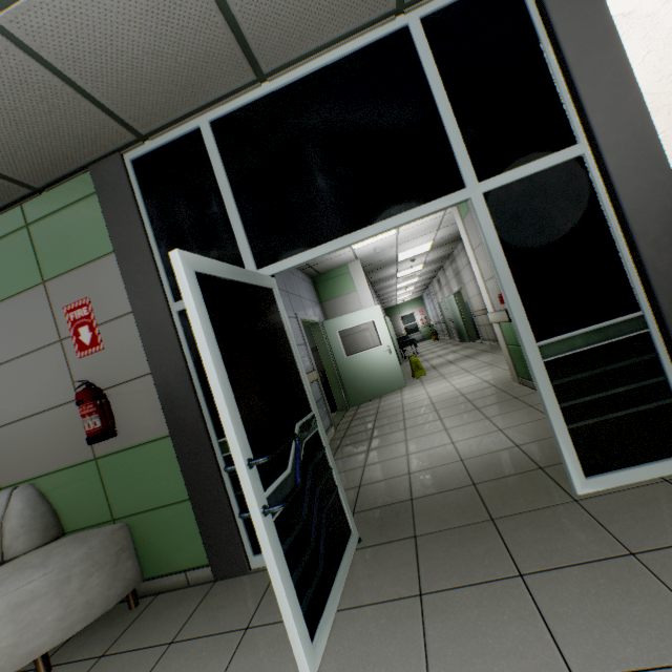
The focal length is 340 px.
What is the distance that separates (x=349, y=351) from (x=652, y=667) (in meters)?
7.29

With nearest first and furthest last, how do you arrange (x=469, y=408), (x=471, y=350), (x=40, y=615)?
(x=40, y=615) → (x=469, y=408) → (x=471, y=350)

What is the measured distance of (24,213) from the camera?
2.78 m

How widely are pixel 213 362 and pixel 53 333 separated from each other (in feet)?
7.12

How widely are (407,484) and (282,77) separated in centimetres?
336

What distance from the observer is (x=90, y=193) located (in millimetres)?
2668

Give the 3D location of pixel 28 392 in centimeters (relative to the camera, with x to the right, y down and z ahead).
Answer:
(-255, 47, 279)

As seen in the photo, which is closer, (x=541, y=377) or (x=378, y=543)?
(x=541, y=377)

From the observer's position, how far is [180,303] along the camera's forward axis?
8.36 feet

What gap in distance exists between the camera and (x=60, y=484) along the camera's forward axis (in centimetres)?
275

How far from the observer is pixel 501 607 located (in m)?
1.50

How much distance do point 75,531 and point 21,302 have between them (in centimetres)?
193

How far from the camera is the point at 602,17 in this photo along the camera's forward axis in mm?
1963

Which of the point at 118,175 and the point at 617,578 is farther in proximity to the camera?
the point at 118,175

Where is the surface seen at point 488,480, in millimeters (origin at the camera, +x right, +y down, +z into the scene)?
(1182, 1117, 2600)

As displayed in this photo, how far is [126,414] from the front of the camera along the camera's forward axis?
8.64 ft

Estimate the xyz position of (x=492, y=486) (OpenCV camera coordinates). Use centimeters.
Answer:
(116, 112, 249)

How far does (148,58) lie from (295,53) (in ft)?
2.99

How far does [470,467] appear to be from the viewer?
9.52 feet

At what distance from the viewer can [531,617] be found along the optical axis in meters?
1.41

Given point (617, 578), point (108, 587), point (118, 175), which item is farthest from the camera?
point (118, 175)

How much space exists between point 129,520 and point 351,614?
192 centimetres

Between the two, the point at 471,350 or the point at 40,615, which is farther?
the point at 471,350
